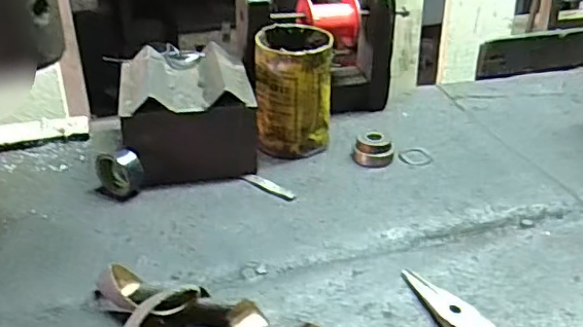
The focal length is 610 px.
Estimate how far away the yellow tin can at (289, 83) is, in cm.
59.9
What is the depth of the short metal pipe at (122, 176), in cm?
54.4
